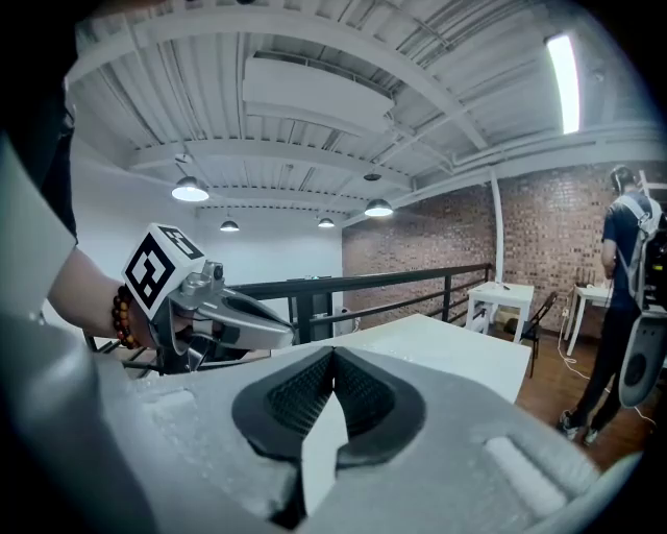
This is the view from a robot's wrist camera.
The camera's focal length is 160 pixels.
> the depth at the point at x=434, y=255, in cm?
288.7 centimetres.
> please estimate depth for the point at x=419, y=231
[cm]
315.6 centimetres.
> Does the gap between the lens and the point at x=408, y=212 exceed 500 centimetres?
No.
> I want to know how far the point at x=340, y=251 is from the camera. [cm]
600.7 centimetres.
